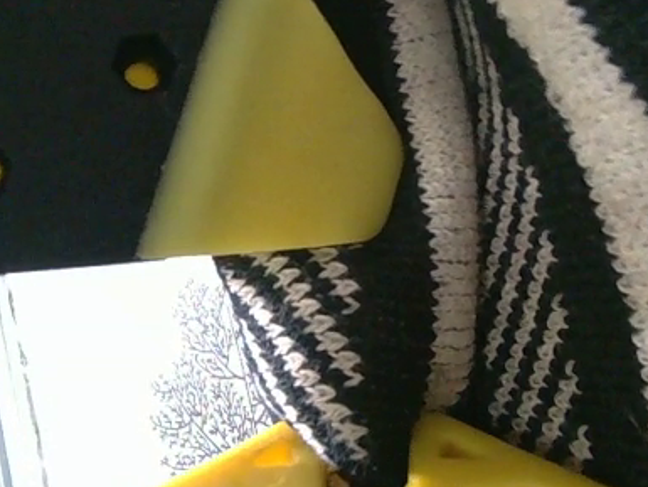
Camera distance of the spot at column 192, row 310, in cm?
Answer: 14.5 centimetres
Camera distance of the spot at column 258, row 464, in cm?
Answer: 8.0 centimetres
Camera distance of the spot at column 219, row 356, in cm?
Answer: 13.9 centimetres
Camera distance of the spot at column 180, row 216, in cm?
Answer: 6.2 centimetres
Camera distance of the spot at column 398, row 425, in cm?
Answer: 8.5 centimetres
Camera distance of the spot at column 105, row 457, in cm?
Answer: 17.1 centimetres
